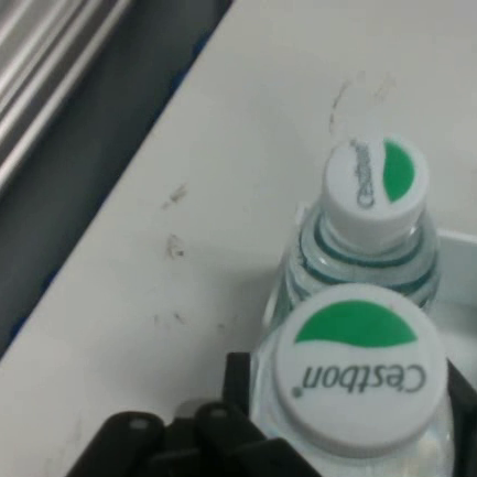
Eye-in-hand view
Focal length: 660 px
Tell me how far into the scene the cap at pixel 360,364 sits, measured from the camera.
A) 7 centimeters
B) 15 centimeters
C) 32 centimeters
B
How wide must the gripper open to fit around the cap at pixel 360,364?
A) 2 centimeters
B) 7 centimeters
C) 14 centimeters
D) 4 centimeters
D
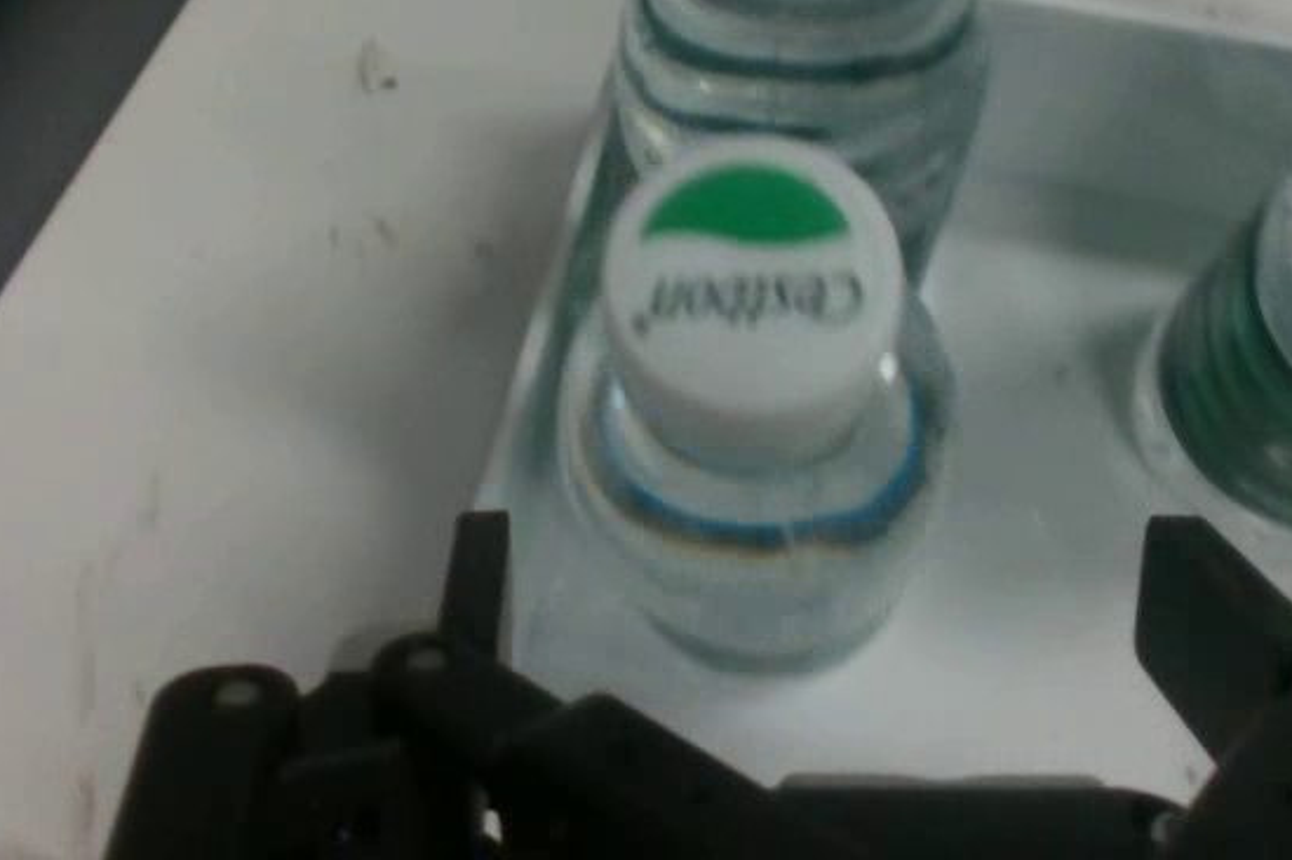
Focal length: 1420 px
Tell me how far into the scene the cap at pixel 752,271 sits, measured from the camera.
A) 10 centimeters
B) 15 centimeters
B
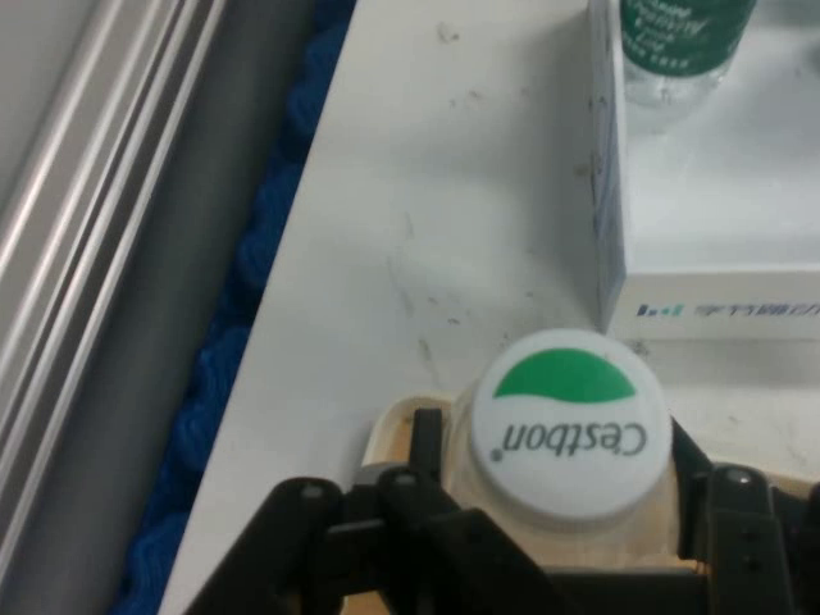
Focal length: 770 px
Tell me how far into the scene the cap at pixel 570,423 sits, measured from the camera.
A) 29 centimeters
B) 15 centimeters
B
